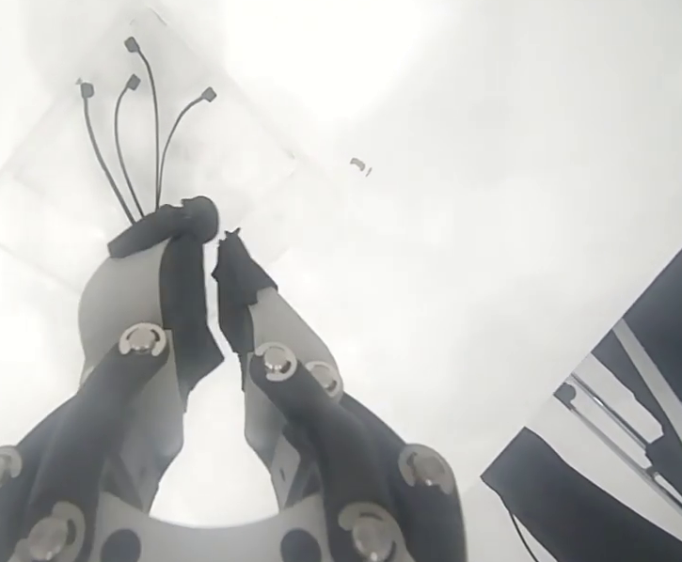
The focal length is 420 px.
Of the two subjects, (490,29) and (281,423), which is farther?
(490,29)

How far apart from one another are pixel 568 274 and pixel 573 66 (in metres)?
0.118

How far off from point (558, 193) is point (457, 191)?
0.177 ft

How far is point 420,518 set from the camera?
0.247ft

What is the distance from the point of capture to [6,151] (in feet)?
0.448

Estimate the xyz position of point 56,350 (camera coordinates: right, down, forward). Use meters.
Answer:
(-0.150, 0.038, 0.193)

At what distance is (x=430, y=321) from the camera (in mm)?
270

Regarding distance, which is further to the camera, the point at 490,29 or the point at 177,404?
the point at 490,29

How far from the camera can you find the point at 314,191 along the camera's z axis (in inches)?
7.74

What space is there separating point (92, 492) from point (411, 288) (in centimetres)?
20.6

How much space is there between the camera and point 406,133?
0.649 ft

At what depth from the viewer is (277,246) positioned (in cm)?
20.6

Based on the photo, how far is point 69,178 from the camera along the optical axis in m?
0.151

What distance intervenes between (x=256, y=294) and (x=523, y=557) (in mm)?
2815

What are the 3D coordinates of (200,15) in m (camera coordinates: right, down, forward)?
(-0.051, -0.098, 0.141)

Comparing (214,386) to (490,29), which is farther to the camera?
(214,386)

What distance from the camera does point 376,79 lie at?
0.179 metres
